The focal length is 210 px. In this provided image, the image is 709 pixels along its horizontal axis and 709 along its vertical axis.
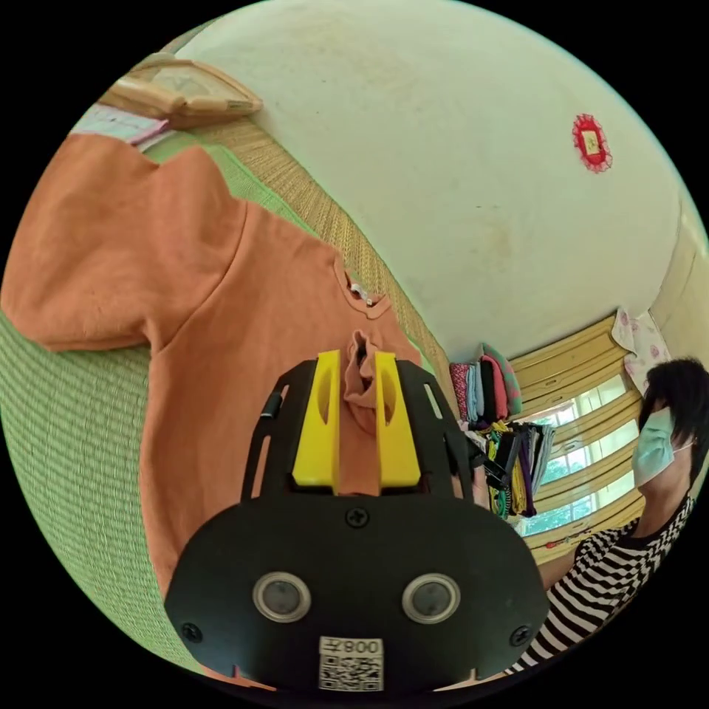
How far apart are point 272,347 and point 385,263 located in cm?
71.0

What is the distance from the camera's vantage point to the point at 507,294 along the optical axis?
920 millimetres

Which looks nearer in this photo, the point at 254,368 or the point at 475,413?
the point at 254,368

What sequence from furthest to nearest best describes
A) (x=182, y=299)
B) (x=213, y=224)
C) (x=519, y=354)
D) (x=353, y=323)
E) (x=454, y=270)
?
(x=519, y=354) → (x=454, y=270) → (x=353, y=323) → (x=213, y=224) → (x=182, y=299)

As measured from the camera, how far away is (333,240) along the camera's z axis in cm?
46.0

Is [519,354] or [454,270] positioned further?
[519,354]

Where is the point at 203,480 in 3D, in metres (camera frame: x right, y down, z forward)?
(-0.124, 0.096, 0.122)

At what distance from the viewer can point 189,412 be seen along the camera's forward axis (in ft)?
0.44

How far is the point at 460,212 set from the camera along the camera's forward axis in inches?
23.01

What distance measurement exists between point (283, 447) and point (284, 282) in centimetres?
26.1

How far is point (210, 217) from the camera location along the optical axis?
17.6cm

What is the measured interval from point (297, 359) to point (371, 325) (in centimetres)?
25.6

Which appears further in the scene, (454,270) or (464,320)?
(464,320)

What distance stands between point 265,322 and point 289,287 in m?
0.08

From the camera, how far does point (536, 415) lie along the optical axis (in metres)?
1.22

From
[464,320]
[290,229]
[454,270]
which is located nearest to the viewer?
[290,229]

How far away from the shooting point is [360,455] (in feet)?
0.97

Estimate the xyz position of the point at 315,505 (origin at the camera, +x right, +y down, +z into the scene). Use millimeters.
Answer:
(-12, 41, 50)

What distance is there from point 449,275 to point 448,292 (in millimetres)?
105

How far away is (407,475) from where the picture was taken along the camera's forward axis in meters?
0.06

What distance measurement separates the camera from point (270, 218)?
10.20 inches

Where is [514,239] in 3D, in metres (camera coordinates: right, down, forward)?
(0.669, -0.520, 0.646)

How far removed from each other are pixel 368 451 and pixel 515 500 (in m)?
0.76
